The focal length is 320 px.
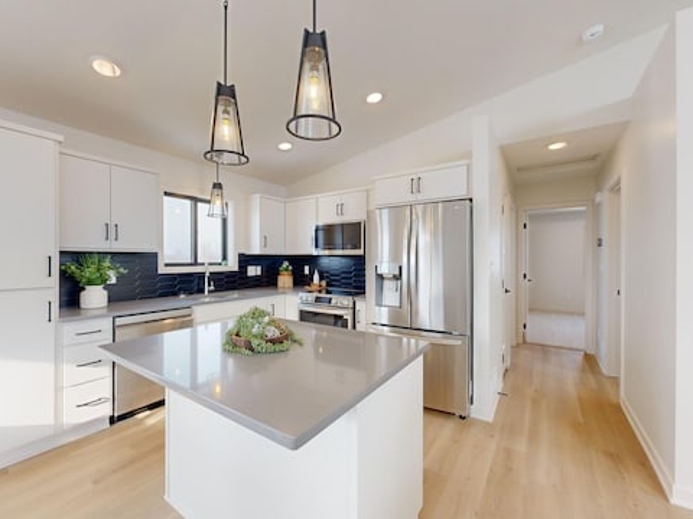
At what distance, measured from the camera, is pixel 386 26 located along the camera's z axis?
2.07 meters

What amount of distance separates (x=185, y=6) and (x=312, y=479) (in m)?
2.37

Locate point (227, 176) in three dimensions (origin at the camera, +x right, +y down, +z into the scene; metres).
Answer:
(-1.47, -1.02, 3.95)

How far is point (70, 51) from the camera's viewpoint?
6.19ft

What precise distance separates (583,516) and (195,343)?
220 centimetres

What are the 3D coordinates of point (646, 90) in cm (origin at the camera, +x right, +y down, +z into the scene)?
(207, -117, 226)

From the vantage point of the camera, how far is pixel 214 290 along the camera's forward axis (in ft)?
12.7

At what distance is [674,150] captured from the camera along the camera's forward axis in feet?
5.88

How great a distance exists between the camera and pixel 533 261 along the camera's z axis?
26.9 feet

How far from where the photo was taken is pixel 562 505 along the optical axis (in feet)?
5.84

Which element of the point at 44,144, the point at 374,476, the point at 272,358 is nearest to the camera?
the point at 374,476

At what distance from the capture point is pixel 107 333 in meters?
2.49

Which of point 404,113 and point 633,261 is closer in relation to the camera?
point 633,261

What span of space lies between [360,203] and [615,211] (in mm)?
2848

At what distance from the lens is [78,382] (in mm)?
2353

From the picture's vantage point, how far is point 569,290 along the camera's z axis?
7.87 m

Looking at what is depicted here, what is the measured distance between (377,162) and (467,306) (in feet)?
7.04

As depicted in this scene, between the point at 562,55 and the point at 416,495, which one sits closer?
the point at 416,495

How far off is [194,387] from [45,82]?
239cm

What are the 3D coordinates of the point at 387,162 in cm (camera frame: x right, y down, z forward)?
(49, -118, 391)

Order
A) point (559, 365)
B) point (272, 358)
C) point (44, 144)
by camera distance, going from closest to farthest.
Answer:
point (272, 358) → point (44, 144) → point (559, 365)

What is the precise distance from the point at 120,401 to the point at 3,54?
244 centimetres
